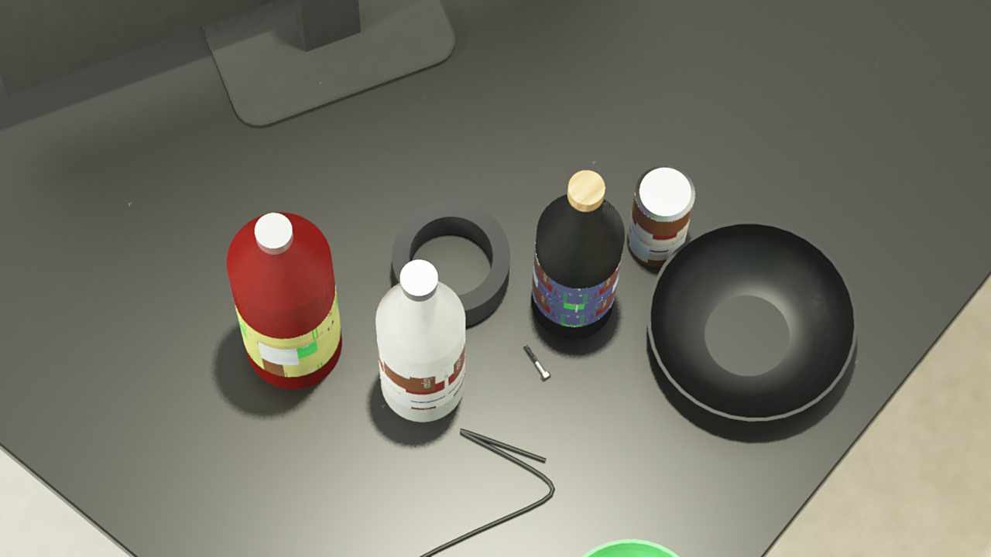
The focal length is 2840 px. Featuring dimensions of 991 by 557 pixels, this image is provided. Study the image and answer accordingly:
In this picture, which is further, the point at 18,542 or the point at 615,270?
the point at 18,542

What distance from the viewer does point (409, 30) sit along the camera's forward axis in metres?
2.68

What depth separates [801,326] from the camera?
2601 mm

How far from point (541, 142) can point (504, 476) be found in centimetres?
32.4

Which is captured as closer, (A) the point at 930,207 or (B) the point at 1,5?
(B) the point at 1,5

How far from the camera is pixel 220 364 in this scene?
8.489 ft

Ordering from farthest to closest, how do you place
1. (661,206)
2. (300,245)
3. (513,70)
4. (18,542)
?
(18,542) → (513,70) → (661,206) → (300,245)

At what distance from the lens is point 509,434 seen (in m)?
2.57

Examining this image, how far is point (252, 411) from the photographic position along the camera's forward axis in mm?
2574

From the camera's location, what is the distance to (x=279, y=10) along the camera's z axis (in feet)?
8.82

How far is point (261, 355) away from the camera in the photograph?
250.3 cm

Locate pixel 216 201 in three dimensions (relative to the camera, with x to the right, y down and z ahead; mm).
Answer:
(-259, -72, 2637)

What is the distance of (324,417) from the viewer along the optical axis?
2.57 m

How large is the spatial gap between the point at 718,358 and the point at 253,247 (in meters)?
0.49

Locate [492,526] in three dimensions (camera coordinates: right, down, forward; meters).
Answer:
(-0.003, 0.222, 2.540)

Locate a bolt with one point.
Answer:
[537, 363]

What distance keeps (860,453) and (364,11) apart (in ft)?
3.64

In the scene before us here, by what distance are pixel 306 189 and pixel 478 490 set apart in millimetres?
328
